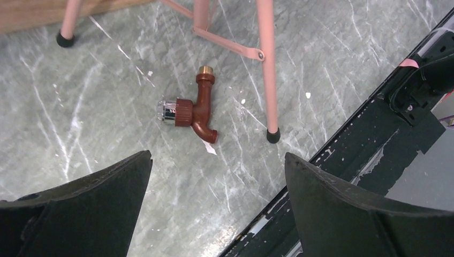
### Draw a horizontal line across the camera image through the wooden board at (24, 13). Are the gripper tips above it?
No.

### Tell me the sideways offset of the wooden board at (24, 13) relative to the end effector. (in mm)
Should be 271mm left.

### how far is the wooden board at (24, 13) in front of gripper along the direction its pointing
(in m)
Still 0.236m.

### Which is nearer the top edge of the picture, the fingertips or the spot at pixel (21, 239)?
The fingertips are closer to the top edge than the spot at pixel (21, 239).

